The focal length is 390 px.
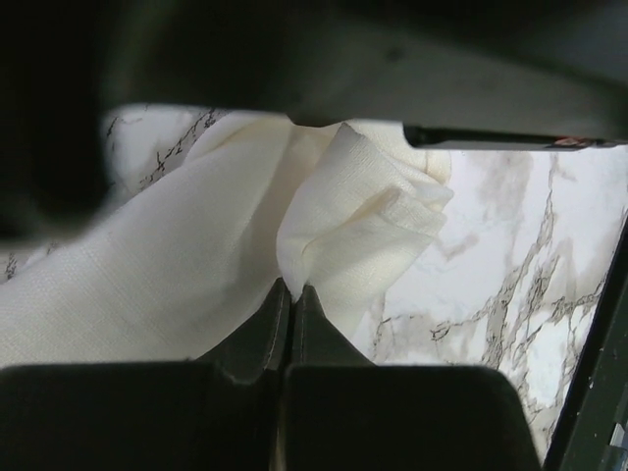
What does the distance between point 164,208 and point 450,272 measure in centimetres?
14.4

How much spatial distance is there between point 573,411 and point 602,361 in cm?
4.2

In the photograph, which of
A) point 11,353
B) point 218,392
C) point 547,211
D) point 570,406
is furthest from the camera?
point 570,406

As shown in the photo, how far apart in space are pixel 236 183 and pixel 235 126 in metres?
0.021

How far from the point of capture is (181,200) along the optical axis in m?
0.133

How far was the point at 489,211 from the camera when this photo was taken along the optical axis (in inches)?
8.27

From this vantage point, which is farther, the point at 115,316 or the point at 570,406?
the point at 570,406

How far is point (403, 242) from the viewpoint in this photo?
0.502 ft

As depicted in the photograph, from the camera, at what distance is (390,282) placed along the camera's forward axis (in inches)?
6.49

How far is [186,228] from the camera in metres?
0.134

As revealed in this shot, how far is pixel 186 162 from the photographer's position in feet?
0.454

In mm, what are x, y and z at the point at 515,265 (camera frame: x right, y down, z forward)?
(116, 15, 223)

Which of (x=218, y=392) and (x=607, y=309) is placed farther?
(x=607, y=309)

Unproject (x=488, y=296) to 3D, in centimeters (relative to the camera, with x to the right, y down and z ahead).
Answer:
(9.6, 3.2, 21.4)

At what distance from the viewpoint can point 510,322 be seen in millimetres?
224

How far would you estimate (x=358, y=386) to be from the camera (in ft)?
0.105

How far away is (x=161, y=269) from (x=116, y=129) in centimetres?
5.1

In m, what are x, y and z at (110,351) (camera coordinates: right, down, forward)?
(-0.070, 0.038, 0.129)

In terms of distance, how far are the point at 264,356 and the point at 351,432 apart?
0.158ft

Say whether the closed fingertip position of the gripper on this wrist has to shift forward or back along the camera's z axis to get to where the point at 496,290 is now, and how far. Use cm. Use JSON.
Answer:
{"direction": "forward", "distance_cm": 6.8}

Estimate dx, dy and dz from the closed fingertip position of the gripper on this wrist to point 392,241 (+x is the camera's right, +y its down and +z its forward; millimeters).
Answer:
(36, -18, 0)

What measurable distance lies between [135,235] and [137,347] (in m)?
0.039

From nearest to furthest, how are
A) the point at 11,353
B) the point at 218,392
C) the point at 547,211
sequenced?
1. the point at 218,392
2. the point at 11,353
3. the point at 547,211

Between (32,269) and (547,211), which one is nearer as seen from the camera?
(32,269)

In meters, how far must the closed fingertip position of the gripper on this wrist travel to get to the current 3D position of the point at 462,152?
0.116

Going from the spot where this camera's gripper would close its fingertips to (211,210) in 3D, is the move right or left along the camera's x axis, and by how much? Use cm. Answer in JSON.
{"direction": "left", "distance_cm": 3.1}

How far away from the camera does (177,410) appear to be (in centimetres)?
3.1
